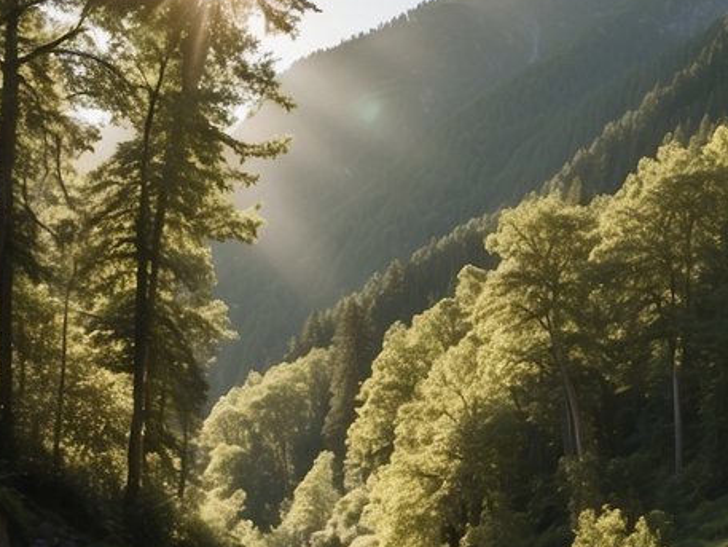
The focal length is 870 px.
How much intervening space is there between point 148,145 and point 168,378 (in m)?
6.86

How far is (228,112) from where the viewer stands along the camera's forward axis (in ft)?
62.0

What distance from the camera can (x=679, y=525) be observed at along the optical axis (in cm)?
3263

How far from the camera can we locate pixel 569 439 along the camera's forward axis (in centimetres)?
4083

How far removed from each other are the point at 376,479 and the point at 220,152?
93.3 feet

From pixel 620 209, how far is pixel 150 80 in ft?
95.4

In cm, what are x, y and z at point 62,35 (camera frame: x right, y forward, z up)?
(-537, 1798, 431)

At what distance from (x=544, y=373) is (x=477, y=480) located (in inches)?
246

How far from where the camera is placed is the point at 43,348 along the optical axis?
24.3 metres

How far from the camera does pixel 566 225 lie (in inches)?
1486

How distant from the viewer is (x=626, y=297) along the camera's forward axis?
42456 mm

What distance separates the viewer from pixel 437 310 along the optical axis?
61.4 metres

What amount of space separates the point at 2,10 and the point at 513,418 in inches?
1102

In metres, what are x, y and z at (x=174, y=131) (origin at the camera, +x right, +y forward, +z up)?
(-3.42, 17.86, 2.61)

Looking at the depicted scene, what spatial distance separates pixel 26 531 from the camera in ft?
47.6

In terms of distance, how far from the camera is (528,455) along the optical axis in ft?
159

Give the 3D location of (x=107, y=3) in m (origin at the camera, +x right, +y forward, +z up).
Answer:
(-4.47, 17.59, 4.82)

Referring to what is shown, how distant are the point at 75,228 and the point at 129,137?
2.41 meters
